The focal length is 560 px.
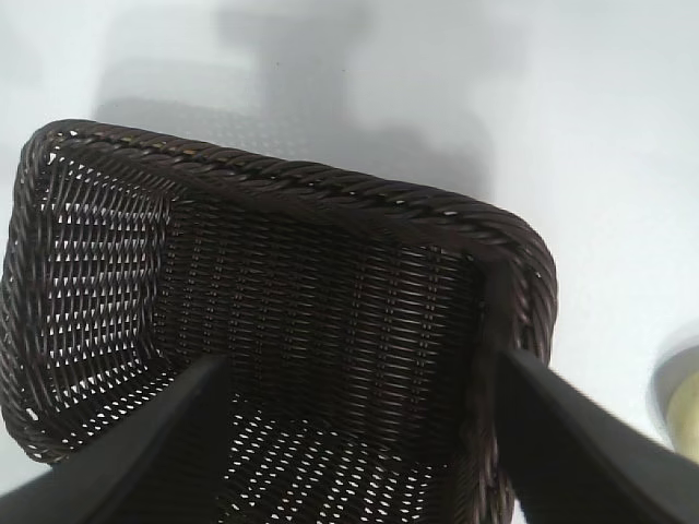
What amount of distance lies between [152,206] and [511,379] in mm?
345

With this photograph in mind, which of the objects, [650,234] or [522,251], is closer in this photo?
[522,251]

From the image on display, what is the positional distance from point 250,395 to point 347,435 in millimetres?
73

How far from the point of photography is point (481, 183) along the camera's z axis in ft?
1.081

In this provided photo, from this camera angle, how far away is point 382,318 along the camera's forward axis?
13.67 inches

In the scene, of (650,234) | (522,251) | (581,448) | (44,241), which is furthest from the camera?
(44,241)

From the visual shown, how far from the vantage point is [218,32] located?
1.286 feet

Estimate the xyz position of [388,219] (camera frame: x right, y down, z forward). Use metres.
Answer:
(0.016, -0.014, 0.260)

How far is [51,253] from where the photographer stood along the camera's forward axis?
35.5 centimetres

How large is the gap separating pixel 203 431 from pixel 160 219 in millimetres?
329

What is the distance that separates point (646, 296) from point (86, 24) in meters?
0.429

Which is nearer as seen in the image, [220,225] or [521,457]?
[521,457]

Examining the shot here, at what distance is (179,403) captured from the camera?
94 mm

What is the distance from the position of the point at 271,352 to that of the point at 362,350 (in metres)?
0.064

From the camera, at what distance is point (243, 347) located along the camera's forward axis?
0.380 metres

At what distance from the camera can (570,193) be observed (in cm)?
31.4

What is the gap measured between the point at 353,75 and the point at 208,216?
0.455 ft

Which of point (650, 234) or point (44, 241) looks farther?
point (44, 241)

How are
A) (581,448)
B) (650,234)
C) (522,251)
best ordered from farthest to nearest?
(650,234)
(522,251)
(581,448)

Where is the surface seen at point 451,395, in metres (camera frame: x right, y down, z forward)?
(0.058, 0.086, 0.332)

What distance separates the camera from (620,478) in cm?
7.2

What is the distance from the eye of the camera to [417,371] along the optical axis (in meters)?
0.339

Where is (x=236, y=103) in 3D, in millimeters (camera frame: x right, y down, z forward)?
(-80, -101, 385)
